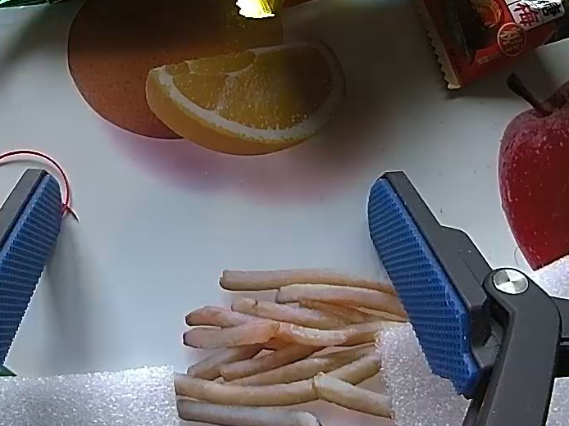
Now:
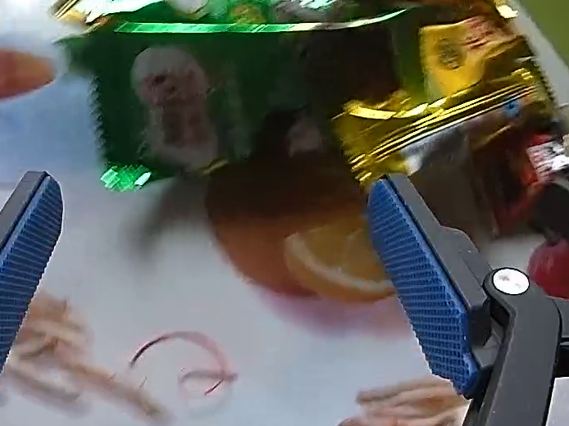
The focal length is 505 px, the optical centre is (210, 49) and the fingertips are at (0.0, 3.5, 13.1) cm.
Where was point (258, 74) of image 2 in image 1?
out of view
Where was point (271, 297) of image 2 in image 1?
[126, 134]
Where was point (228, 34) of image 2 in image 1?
out of view
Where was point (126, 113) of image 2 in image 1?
out of view
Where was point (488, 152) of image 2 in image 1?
out of view
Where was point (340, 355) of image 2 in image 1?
[205, 212]
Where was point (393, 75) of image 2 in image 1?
out of view
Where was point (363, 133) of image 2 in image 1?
out of view
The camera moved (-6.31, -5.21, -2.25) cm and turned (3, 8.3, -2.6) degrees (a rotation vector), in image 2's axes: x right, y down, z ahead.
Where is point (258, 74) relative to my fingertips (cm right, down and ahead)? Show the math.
Match in image 1: out of view, so can't triangulate
Depth ≈ 16.6 cm
Right of the camera = (x − centre x) × depth / focal length = (258 − 210) × 16.6 / 505 = 1.6 cm
Down from the camera = (y − centre y) × depth / focal length = (74 − 49) × 16.6 / 505 = 0.8 cm
From the fingertips = (right, down, depth) − fingertips = (1.6, 0.8, 16.6) − (0.0, 3.5, 13.1) = (1.6, -2.7, 3.5) cm
Would closing now pinch that exact spot? no
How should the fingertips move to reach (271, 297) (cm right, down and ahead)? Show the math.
Match in image 1: (126, 134)
Lens distortion: large, but it has little effect on this depth
Without the rotation = (126, 134) rotated by (-3, -8.3, 2.6) degrees = (42, 159)
Parallax in x = 42 − 271 = -229 px
Pixels from centre = 42 − 210 = -168 px
Depth = (focal length × move right − pixels from centre × move ahead) / parallax = (505 × (-6.31) − (-168) × (-2.25)) / (-229) = (-3186.55 − 378) / (-229) = -3564.55 / (-229) = 15.6 cm
Right of the camera ≈ 2.1 cm
Down from the camera ≈ 8.4 cm
From the fingertips = (right, down, depth) − fingertips = (2.1, 8.4, 15.6) − (0.0, 3.5, 13.1) = (2.1, 4.9, 2.5) cm
Would closing now pinch that exact spot? no
